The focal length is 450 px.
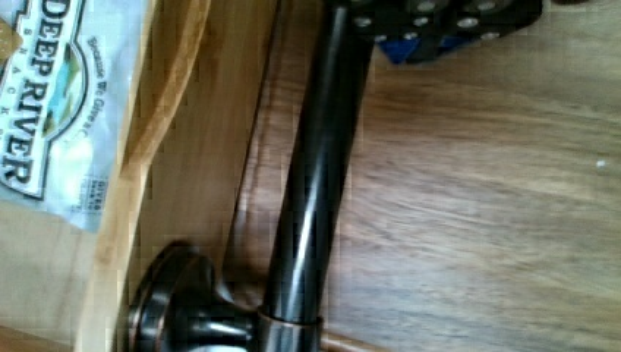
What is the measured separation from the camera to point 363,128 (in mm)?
230

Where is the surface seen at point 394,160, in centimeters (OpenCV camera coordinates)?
(3.9, -0.5, 22.6)

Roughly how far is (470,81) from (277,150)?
0.104 m

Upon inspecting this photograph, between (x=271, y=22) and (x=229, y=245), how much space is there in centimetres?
12.0

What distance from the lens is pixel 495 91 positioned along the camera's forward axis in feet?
0.723

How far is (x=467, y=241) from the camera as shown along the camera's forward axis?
0.217 m

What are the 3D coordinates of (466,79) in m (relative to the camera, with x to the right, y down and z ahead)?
(0.073, -0.045, 0.223)

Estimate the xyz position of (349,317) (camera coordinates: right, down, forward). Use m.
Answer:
(0.016, 0.072, 0.224)

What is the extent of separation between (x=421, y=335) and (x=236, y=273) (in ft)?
0.322

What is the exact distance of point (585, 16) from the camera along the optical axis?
0.216m

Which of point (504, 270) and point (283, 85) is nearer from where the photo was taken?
point (504, 270)

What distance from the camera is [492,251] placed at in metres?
0.215

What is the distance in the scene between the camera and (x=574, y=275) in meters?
0.209

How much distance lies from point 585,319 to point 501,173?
7.5cm

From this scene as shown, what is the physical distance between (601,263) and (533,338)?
0.046 metres

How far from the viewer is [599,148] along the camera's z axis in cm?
21.1

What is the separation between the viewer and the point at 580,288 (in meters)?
0.208

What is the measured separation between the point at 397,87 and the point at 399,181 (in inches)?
1.87

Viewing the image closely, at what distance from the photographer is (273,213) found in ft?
0.785

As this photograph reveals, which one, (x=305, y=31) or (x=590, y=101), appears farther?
(x=305, y=31)
